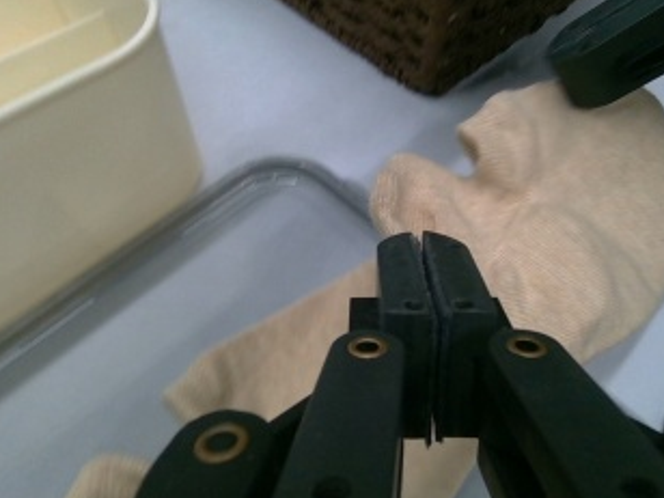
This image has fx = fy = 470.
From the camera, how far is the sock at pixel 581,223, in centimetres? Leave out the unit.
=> 14.5
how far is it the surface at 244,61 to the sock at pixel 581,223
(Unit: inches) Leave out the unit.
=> 7.2
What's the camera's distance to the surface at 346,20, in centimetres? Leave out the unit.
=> 23.4
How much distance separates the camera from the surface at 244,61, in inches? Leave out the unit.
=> 9.6
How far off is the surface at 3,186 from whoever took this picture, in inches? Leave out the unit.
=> 5.3
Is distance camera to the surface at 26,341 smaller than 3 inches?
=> no
